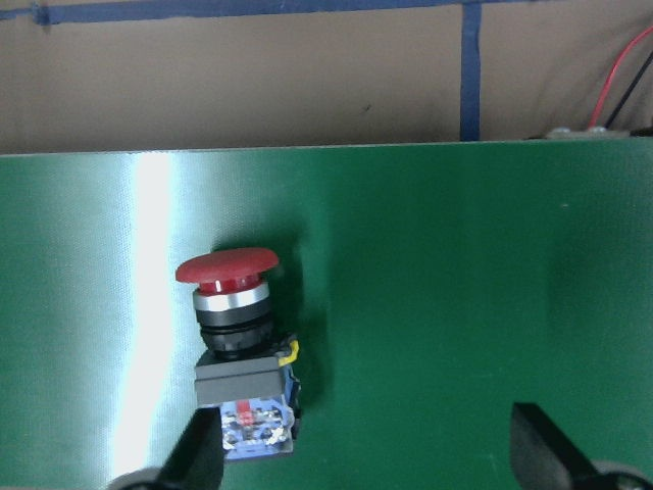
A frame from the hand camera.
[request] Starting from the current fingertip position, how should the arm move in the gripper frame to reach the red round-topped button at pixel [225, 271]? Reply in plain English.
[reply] Should be 5.0 centimetres left, 4.6 centimetres up and 1.9 centimetres forward.
